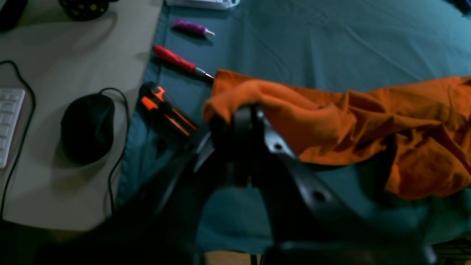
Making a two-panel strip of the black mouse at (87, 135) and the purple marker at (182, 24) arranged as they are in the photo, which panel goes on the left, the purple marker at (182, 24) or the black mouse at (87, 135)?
the black mouse
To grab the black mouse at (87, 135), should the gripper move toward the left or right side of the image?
left
